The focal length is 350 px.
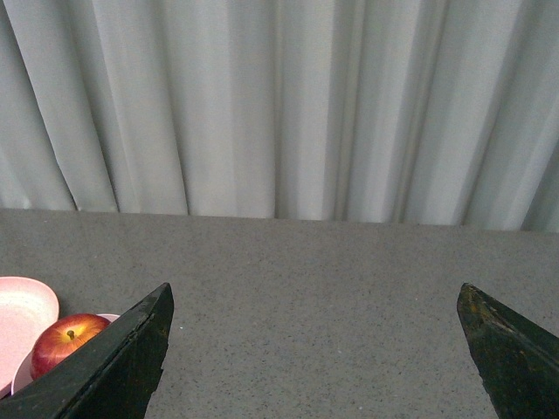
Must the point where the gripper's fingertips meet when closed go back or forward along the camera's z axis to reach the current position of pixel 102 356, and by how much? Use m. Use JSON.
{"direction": "back", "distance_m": 0.031}

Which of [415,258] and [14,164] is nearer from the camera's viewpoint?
[415,258]

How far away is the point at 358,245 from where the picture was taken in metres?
0.608

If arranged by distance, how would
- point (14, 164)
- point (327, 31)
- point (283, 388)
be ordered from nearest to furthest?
point (283, 388) → point (327, 31) → point (14, 164)

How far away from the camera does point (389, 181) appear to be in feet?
2.128

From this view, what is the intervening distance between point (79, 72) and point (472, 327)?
2.150ft

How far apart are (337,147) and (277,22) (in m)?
0.228

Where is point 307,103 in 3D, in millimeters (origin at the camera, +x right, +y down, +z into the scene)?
(45, -184, 578)

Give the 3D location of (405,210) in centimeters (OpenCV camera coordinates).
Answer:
(26.3, -0.6, 72.6)

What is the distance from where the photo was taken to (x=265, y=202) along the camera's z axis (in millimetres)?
682

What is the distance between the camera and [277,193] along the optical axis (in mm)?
693

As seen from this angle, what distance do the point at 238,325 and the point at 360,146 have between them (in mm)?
389

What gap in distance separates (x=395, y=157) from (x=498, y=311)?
57.4 centimetres

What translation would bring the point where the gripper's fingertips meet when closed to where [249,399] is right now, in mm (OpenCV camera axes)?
(-41, 176, 269)

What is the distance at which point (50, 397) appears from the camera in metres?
0.060

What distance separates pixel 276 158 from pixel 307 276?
0.769ft

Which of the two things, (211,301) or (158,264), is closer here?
(211,301)

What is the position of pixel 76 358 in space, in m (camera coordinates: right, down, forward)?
(-0.041, 0.029, 0.069)

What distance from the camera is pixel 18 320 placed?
1.502 ft

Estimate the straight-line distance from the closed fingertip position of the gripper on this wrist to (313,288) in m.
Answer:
0.424

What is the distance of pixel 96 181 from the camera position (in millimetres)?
653

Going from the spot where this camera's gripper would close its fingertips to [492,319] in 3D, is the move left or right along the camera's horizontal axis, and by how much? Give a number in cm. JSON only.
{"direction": "right", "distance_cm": 4.4}

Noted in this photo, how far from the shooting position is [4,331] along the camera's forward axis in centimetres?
44.4

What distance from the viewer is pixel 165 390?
37.8 centimetres

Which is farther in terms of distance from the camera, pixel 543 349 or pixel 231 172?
pixel 231 172

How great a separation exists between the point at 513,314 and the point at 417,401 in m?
0.347

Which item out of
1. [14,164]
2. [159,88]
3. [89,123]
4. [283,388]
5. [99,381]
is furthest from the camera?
[14,164]
